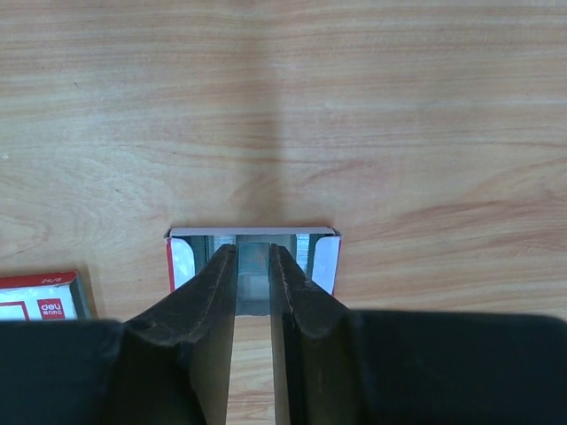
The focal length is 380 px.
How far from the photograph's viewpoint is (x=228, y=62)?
0.13m

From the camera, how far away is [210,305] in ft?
0.28

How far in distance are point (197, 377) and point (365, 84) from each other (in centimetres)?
11.9

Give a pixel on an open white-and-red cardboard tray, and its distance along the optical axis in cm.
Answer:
[323,261], 15.7 cm

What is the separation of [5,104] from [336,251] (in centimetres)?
13.7

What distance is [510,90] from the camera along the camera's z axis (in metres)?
0.15

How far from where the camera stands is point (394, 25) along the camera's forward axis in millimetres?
136

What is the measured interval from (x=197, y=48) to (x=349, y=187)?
79 millimetres

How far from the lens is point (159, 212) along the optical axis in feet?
0.50

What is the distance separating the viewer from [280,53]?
13.5cm

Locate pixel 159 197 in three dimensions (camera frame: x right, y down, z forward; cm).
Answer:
(-5.0, -0.6, 15.0)

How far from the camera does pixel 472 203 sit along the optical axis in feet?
0.54

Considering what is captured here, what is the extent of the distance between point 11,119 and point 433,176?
0.541ft

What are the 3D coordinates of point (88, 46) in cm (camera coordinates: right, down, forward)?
(-6.8, -5.8, 12.7)

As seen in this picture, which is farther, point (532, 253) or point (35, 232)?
point (532, 253)

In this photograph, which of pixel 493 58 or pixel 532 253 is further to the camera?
pixel 532 253

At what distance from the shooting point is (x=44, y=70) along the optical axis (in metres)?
0.13
